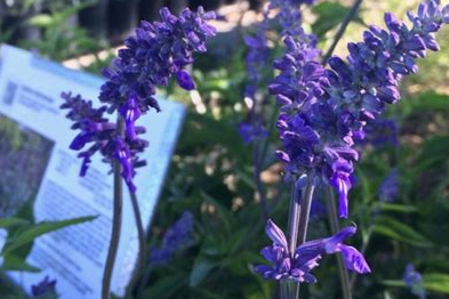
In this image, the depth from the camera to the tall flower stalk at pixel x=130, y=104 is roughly 59cm.
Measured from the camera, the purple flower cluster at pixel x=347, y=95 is 52cm away.
